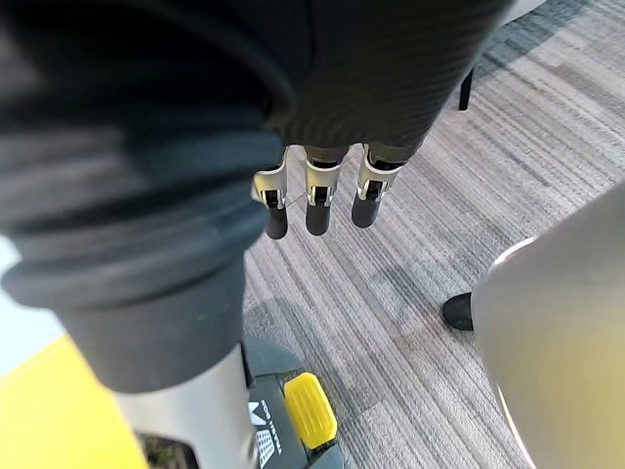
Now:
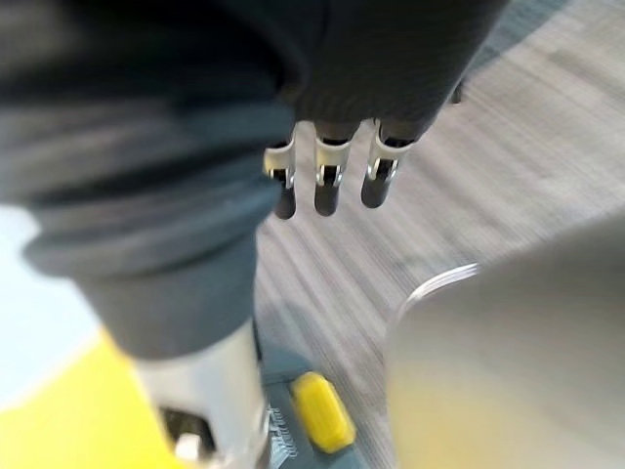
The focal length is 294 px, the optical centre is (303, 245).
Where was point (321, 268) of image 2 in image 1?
[319, 266]
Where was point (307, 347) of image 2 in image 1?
[300, 347]
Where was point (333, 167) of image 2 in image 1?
moved
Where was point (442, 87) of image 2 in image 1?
on the gripper
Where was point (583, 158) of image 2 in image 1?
[585, 169]
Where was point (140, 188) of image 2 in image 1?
on the gripper
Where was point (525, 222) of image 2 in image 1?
[527, 228]
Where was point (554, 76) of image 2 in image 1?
[557, 89]
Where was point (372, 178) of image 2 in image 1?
moved
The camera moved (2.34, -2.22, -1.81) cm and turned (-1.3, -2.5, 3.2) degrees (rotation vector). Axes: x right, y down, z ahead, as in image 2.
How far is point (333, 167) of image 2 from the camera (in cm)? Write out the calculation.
In image 1: it moved, so can't triangulate
Depth ≈ 16.2 cm
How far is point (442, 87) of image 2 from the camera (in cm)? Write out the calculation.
In image 1: it moves with the camera, so can't triangulate
Depth ≈ 6.7 cm
